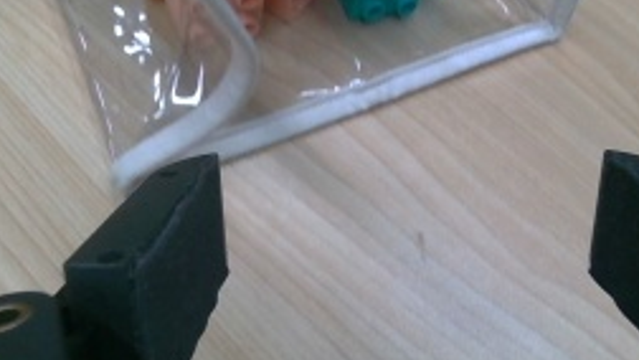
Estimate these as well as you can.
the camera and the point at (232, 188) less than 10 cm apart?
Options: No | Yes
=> No
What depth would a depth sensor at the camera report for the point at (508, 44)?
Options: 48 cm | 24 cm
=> 24 cm
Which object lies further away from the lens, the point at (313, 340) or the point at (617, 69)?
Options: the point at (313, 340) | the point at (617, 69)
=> the point at (617, 69)
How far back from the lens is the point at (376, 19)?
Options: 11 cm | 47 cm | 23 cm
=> 23 cm
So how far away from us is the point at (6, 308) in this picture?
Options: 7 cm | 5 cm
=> 7 cm
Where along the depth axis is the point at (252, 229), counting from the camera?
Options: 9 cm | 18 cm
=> 18 cm
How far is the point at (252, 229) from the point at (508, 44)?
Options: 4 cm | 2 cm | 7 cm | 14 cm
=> 14 cm
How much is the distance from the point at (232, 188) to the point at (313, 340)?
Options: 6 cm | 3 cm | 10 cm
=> 6 cm
